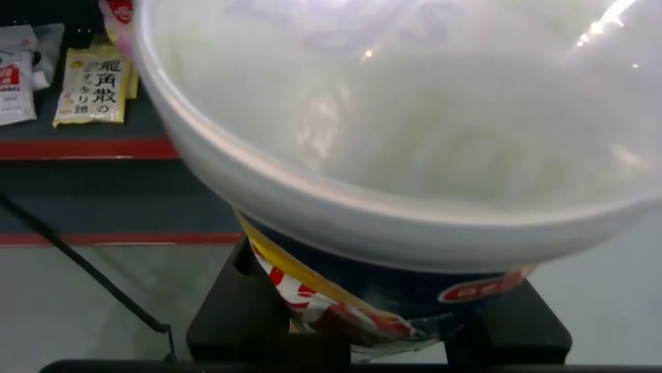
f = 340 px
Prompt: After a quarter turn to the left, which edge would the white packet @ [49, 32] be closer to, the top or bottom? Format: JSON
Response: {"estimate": "bottom"}

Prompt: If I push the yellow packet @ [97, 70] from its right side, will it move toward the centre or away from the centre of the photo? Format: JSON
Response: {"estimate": "away from the centre"}

